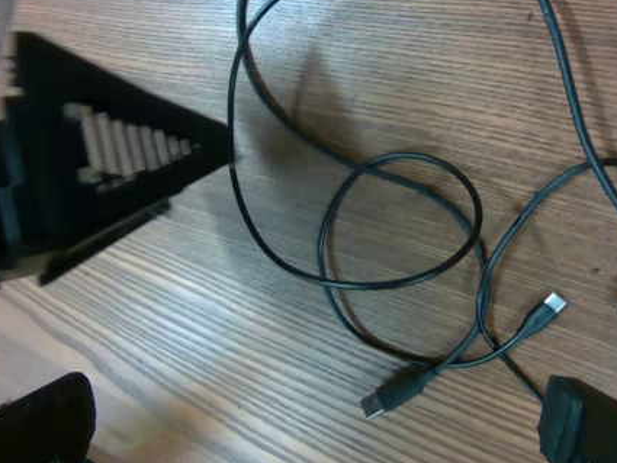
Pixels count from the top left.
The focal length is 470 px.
d(the surface at 521,177, the surface at 424,306): 9 centimeters
depth diff the surface at 167,234 - the surface at 407,322: 8 centimeters
the surface at 129,455 vs the surface at 331,205 depth delta: 14 centimeters
proximity winner the surface at 521,177 vs the surface at 90,195: The surface at 90,195
depth at the surface at 424,306: 27 centimeters
